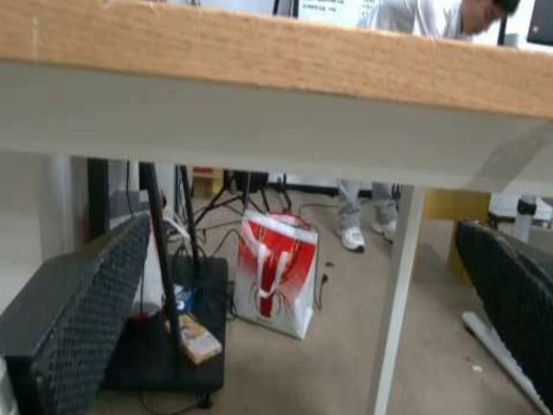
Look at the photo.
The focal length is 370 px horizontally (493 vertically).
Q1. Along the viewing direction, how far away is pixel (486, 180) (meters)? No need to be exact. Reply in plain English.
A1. 0.3 metres from the camera.

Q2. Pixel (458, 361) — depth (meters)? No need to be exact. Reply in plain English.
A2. I'd estimate 1.4 metres.

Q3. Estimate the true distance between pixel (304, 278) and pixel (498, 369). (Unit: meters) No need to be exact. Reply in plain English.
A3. approx 0.8 metres

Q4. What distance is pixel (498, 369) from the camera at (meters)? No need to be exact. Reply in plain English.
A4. Somewhere near 1.4 metres.

